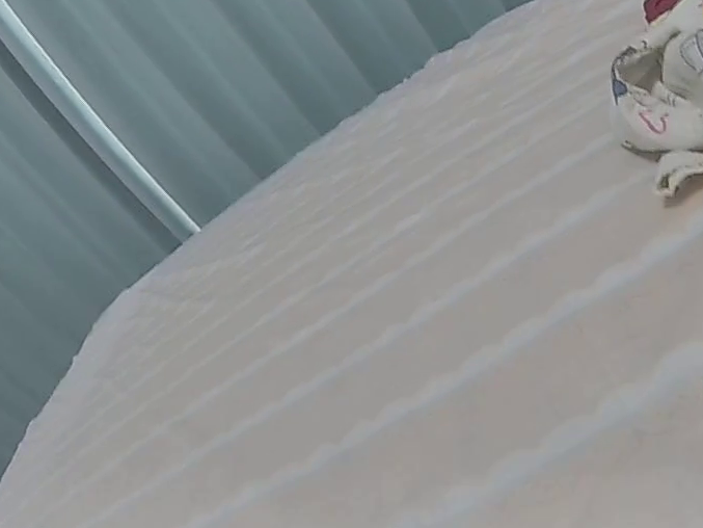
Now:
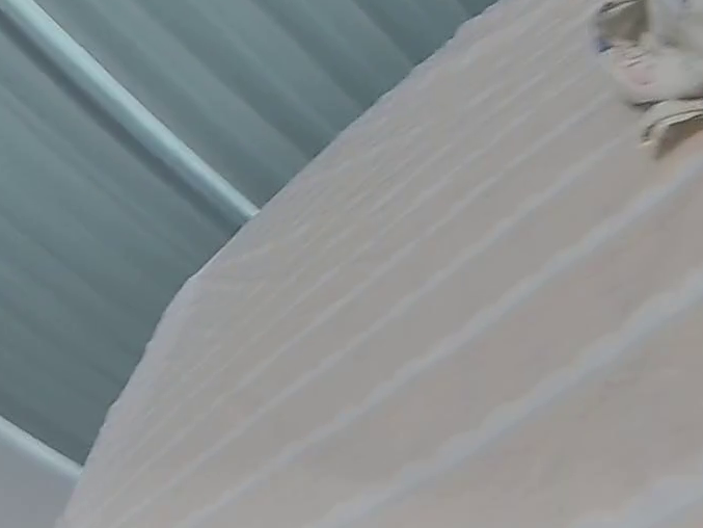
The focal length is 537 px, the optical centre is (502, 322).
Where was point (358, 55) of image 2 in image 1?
[322, 78]
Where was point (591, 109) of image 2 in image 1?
[588, 153]
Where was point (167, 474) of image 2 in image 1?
[101, 503]
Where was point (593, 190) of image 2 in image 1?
[599, 234]
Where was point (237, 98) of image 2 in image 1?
[193, 108]
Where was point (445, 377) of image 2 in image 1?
[443, 419]
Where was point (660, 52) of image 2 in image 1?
[675, 103]
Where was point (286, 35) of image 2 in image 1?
[250, 50]
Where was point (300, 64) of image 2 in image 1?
[262, 81]
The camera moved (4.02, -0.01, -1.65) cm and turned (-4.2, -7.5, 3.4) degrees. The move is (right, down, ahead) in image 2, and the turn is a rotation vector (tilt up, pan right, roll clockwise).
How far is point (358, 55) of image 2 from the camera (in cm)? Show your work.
Match in image 1: (322, 78)
Lens distortion: too large to triangulate
Estimated depth ~ 132.5 cm
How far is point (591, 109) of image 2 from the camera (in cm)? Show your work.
Match in image 1: (588, 153)
Lens distortion: too large to triangulate
Estimated depth ~ 40.1 cm
